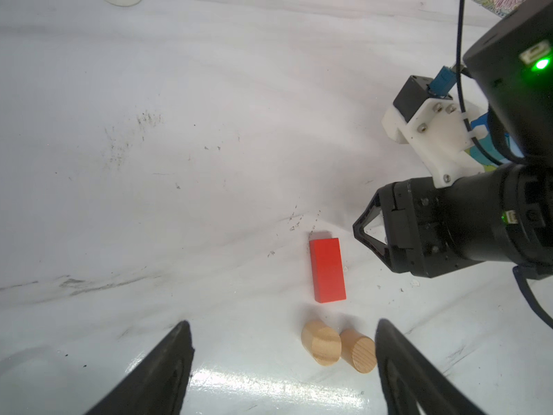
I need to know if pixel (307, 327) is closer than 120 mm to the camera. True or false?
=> False
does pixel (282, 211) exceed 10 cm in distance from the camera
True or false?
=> True
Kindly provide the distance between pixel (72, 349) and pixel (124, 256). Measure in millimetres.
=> The distance from pixel (72, 349) to pixel (124, 256) is 74 mm.
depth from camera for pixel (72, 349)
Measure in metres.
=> Pixel (72, 349) has a depth from the camera of 0.198 m.
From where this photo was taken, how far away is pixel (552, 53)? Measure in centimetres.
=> Pixel (552, 53) has a depth from the camera of 7.5 cm.
